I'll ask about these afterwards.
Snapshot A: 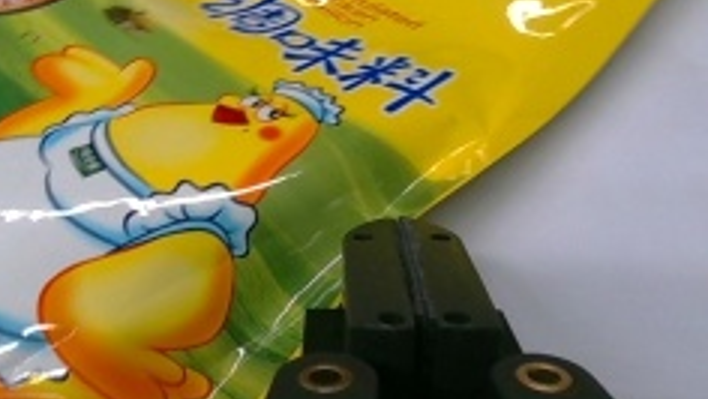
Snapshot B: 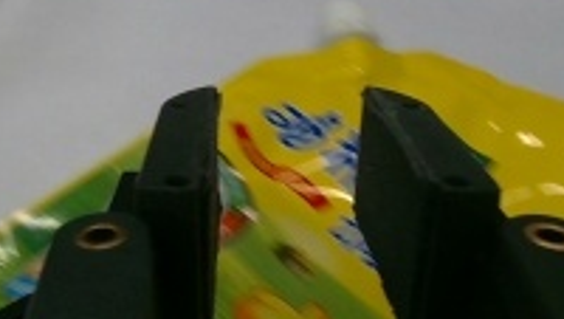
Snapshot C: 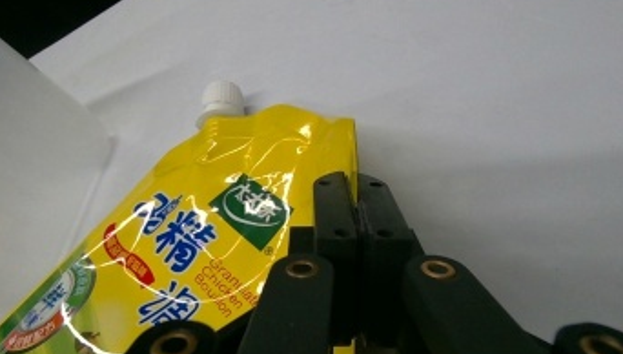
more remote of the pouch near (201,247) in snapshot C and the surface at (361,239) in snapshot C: The pouch near (201,247) in snapshot C.
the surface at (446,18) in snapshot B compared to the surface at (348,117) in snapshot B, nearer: The surface at (348,117) in snapshot B.
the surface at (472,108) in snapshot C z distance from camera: 13.2cm.
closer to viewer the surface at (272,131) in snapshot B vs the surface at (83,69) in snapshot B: The surface at (272,131) in snapshot B.
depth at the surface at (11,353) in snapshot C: 14.5cm.
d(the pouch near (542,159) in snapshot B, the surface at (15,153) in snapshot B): 17.9cm.
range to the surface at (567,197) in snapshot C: 10.3cm.
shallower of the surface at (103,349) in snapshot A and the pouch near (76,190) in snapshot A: The surface at (103,349) in snapshot A.
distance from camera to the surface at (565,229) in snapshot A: 14.5cm.
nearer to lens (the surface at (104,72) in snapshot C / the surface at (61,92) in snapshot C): The surface at (61,92) in snapshot C.
